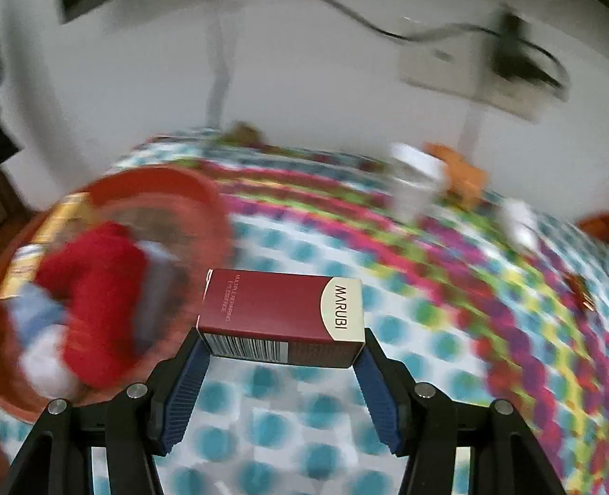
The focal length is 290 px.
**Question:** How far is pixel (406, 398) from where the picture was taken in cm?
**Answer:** about 7.1cm

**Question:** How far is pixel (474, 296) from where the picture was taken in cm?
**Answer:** about 21.8cm

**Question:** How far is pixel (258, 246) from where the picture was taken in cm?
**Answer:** about 26.8cm

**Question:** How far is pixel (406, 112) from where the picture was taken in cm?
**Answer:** about 31.4cm

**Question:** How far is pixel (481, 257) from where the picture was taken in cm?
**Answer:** about 24.9cm

